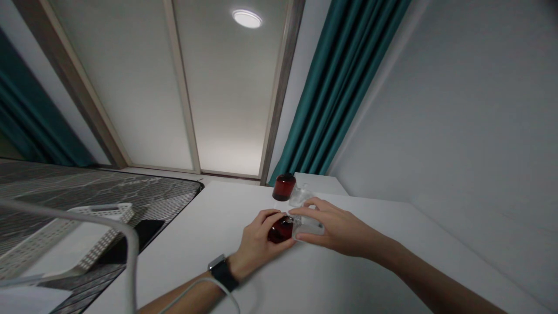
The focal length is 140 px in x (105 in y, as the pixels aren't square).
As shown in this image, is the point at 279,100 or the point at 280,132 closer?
the point at 279,100

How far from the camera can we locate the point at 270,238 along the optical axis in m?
0.280

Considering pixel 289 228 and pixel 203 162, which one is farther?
pixel 203 162

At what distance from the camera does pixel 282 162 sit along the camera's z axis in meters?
1.351

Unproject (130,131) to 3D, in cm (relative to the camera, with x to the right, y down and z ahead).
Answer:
(-157.8, -39.3, 145.7)

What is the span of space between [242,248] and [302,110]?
105.0 cm

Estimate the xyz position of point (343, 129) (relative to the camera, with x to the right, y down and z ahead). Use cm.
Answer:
(50.7, -30.9, 107.4)

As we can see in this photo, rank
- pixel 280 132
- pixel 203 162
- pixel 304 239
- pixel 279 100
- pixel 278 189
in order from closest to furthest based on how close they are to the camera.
pixel 304 239 → pixel 278 189 → pixel 279 100 → pixel 280 132 → pixel 203 162

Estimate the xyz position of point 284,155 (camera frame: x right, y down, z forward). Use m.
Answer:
(0.056, -0.043, 1.289)

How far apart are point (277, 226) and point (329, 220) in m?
0.119

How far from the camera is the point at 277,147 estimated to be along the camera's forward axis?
1.310m

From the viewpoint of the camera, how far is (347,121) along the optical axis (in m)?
1.043

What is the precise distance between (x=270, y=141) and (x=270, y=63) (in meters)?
0.793

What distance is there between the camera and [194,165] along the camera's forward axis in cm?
177.6

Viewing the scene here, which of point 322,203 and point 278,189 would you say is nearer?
point 322,203

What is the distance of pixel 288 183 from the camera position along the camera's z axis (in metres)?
0.492

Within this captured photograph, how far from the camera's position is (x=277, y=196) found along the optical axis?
538mm

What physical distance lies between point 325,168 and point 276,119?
0.767m

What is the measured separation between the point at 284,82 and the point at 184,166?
1.718m

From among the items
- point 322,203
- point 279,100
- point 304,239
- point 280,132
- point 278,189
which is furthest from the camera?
point 280,132

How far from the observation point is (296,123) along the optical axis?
1083mm

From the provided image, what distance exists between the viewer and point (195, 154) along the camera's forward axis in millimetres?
1642

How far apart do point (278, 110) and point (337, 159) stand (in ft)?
2.838
